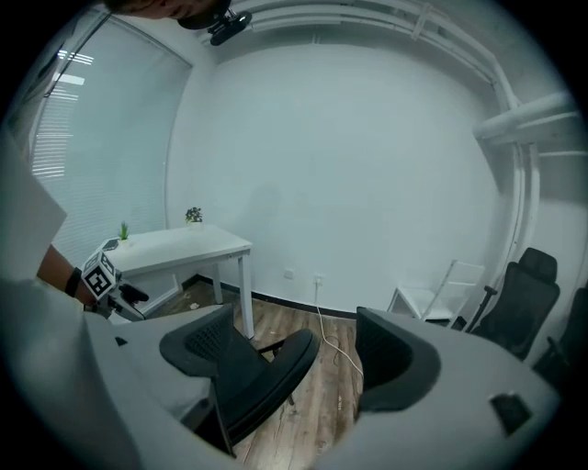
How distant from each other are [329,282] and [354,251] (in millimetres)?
335

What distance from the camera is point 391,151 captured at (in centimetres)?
79.8

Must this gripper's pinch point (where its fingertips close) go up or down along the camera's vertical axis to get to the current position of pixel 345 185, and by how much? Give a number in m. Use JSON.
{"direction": "up", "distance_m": 0.449}

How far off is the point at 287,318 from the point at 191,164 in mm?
1773

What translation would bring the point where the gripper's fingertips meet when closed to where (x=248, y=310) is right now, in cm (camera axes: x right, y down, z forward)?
(-28.9, 40.9, 71.3)

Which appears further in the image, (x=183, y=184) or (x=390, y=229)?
(x=183, y=184)

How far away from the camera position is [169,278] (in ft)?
3.638

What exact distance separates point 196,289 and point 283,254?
109.7 centimetres

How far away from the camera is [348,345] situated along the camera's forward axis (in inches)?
35.46

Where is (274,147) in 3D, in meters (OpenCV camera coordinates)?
(-0.155, -0.733, 0.966)

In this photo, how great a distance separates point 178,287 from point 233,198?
1.139 m

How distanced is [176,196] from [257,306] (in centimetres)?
131.8

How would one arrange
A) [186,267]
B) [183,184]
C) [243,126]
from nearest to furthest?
[186,267] < [243,126] < [183,184]

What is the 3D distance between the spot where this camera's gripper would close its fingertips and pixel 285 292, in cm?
123.0

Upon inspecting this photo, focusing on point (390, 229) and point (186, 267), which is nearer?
point (186, 267)

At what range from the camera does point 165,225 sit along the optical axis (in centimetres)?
100.2

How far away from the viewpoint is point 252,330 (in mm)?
888

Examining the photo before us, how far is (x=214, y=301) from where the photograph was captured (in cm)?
120.2

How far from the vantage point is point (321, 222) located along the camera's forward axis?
40.86 inches

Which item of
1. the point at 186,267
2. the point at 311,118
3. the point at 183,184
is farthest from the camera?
the point at 183,184

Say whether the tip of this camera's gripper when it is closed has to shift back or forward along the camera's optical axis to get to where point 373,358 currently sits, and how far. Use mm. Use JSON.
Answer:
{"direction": "back", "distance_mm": 51}

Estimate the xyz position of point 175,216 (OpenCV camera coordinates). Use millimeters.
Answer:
(-1135, -230, 1084)

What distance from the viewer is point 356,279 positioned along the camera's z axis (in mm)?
1085

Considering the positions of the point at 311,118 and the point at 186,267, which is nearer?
the point at 186,267

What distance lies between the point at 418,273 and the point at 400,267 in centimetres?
21.3

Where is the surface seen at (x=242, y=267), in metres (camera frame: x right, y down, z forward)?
(-0.283, 0.151, 0.721)

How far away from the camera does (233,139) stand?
1006 mm
